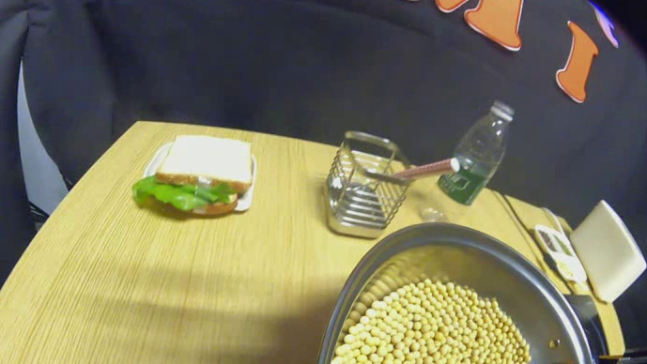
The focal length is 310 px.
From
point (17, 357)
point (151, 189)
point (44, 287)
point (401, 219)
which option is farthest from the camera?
point (401, 219)

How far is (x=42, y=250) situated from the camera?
0.20 metres

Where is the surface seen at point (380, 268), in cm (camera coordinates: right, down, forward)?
(3.7, 5.8, 17.5)

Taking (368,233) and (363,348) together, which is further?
(368,233)

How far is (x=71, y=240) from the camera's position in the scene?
0.22 metres

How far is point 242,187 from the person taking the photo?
0.31 metres

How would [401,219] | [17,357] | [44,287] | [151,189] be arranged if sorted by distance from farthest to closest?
[401,219]
[151,189]
[44,287]
[17,357]

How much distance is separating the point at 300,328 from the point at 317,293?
0.148 ft

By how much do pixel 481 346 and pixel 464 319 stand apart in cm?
3.2

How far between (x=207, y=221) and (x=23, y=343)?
236mm

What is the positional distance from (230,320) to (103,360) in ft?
0.37

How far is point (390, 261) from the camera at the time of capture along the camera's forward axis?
7.09 inches

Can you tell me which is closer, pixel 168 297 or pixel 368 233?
pixel 168 297

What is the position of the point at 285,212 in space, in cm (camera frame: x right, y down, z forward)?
(-4.3, 4.0, 34.6)

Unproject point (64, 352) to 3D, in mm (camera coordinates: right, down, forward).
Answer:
(-195, 141, 128)

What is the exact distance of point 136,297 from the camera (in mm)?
197

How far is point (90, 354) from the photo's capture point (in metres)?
0.14

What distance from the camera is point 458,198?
36.6cm

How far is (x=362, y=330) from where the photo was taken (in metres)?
0.17

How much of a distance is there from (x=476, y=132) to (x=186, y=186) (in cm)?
33.7

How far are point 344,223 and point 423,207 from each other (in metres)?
0.15

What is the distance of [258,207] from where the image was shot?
0.34 meters

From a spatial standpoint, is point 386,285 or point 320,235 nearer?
point 386,285
